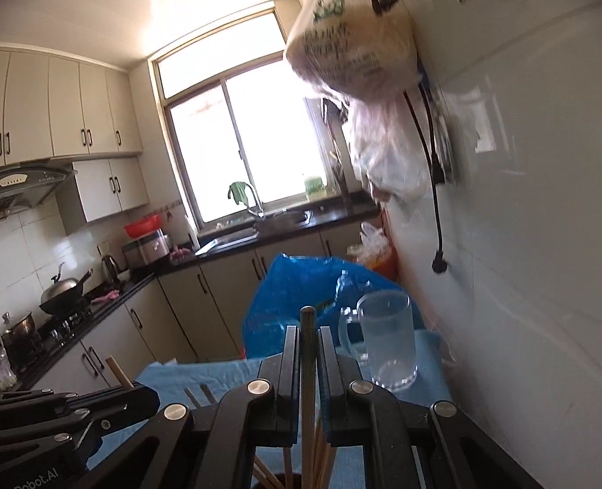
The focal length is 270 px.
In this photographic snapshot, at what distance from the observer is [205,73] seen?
1.807 meters

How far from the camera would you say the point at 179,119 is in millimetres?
1932

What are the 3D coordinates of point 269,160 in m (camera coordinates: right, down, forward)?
(-0.239, -0.641, 1.957)

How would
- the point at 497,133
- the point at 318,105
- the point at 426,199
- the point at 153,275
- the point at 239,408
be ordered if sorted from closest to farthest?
the point at 239,408 → the point at 497,133 → the point at 426,199 → the point at 153,275 → the point at 318,105

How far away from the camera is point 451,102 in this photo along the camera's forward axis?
0.328 m

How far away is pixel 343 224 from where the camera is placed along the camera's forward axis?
139.0 cm

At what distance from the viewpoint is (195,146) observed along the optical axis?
1986 mm

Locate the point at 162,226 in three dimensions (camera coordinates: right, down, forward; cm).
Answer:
(-116.4, -16.4, 205.1)

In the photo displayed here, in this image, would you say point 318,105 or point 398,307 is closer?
point 398,307

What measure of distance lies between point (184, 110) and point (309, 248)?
1609 mm

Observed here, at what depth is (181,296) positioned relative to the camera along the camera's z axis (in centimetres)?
160.6

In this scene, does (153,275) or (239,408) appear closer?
(239,408)

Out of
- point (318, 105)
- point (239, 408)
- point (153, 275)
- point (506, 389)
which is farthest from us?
point (318, 105)

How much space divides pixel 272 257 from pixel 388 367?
1150 mm

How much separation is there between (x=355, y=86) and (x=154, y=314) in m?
1.627

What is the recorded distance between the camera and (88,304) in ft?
3.943

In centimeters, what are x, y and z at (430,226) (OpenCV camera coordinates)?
(32.2, -4.9, 61.6)

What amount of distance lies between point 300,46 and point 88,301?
170.8 cm

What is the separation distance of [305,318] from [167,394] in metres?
0.563

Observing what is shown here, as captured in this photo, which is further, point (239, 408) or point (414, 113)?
point (414, 113)

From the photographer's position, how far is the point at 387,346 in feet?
1.160

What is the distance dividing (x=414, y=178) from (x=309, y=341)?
0.492 m

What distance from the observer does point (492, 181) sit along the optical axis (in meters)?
0.292
